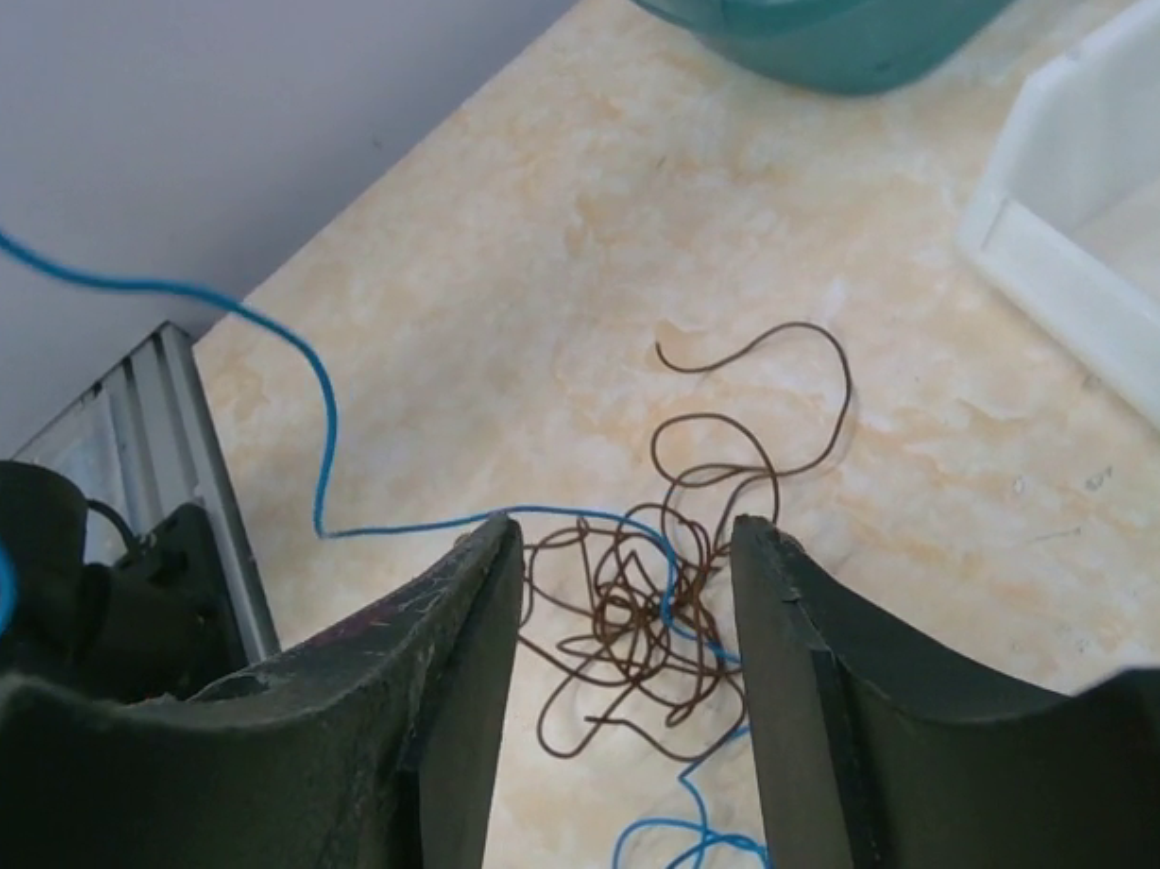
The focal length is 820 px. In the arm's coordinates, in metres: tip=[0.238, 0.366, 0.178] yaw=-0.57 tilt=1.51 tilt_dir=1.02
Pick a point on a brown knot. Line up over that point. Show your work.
Brown knot: at (645, 605)
Where the gripper would land: (842, 751)
Offset right in the image: about -0.071 m
Offset up in the image: about 0.064 m
Image right, in the arm's axes = (cos(yaw), sin(yaw)) = (cos(-0.57), sin(-0.57)) = (0.842, -0.540)
Image up, in the arm's axes = (-sin(yaw), cos(yaw)) = (0.540, 0.842)
Move = offset right * image right + offset up * image up = -0.071 * (0.842, -0.540) + 0.064 * (0.540, 0.842) = (-0.025, 0.092) m
Goal = tip + move = (0.238, 0.366) + (-0.025, 0.092) = (0.213, 0.458) m
Length of the move = sqrt((-0.025)^2 + 0.092^2) = 0.095 m
Lined up before moving (within 0.02 m)? 0.095 >= 0.02, so no
